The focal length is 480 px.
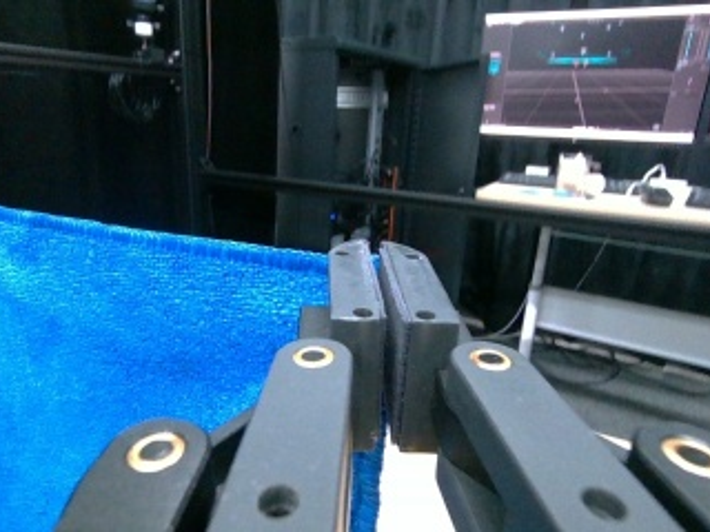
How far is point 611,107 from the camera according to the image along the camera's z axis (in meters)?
1.408

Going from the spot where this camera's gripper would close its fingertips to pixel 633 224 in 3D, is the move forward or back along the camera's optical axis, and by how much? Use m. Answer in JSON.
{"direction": "forward", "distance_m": 0.884}

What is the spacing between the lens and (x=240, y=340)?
163mm

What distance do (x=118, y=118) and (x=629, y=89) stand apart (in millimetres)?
1471

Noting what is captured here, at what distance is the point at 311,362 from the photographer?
72mm

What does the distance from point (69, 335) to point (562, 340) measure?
212.3cm

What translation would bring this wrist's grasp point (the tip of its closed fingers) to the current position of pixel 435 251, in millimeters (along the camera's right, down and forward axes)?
(294, -60, 1694)

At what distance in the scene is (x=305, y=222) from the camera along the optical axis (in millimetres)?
1669

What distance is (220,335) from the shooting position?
166 mm

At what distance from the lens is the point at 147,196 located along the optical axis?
59.89 inches

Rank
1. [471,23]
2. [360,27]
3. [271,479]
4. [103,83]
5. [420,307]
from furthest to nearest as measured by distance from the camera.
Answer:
1. [360,27]
2. [471,23]
3. [103,83]
4. [420,307]
5. [271,479]

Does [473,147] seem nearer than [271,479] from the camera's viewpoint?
No

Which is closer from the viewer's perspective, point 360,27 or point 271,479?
point 271,479

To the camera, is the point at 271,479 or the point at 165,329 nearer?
the point at 271,479

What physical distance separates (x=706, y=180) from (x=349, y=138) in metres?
1.289

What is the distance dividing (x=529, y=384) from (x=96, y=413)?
18.7 cm

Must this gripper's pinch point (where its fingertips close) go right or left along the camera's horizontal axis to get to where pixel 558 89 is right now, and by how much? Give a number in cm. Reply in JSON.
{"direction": "right", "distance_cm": 59.4}

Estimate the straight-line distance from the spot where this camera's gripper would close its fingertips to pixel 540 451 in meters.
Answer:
0.062

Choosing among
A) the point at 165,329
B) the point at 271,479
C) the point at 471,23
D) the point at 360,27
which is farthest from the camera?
the point at 360,27

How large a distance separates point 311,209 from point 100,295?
1.489 meters

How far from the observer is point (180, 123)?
1.483 meters

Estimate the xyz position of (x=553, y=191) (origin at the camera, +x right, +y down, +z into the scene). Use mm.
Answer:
(512, -192, 1268)

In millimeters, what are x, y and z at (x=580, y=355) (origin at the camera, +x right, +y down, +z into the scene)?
(907, 363, 1983)

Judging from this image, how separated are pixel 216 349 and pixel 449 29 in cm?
211.9

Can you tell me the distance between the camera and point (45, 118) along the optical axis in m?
1.241

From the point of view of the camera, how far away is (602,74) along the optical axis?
1396 mm

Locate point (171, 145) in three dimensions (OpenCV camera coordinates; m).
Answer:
(-0.588, -0.388, 1.517)
